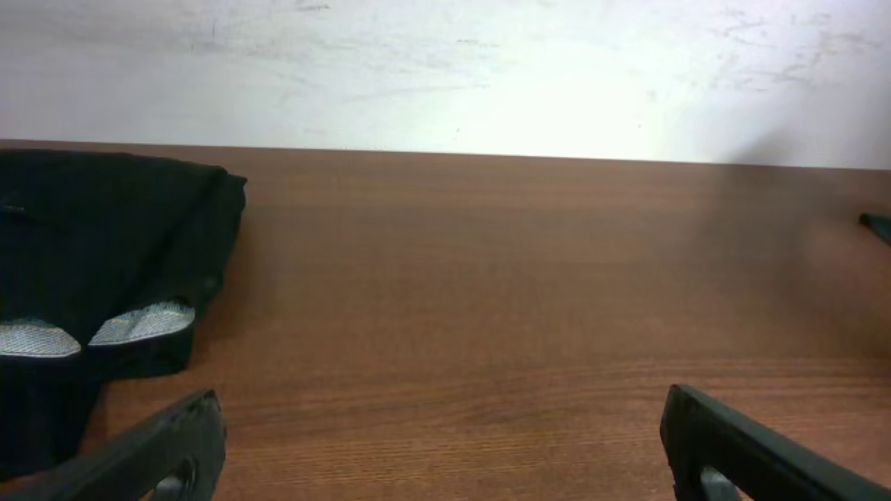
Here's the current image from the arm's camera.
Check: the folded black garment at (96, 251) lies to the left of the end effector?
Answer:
Yes
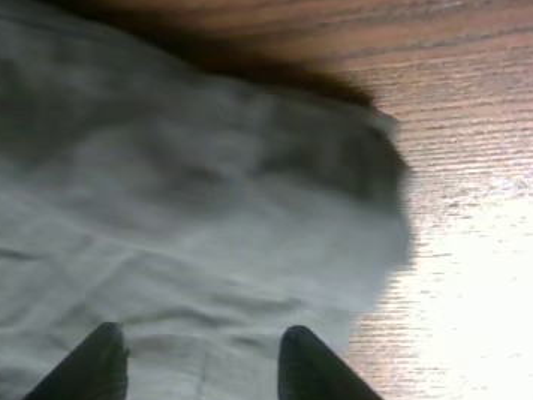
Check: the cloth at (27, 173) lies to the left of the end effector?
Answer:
Yes
